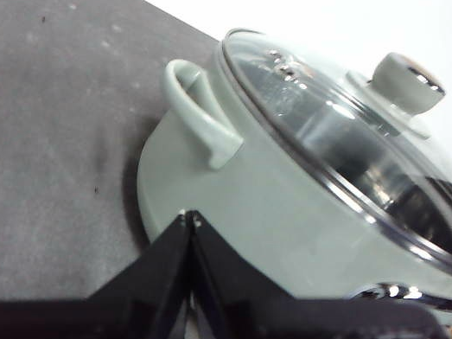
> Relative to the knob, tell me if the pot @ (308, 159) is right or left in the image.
left
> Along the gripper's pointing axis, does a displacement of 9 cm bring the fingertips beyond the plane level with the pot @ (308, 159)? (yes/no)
yes
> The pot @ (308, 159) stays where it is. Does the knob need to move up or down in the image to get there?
down
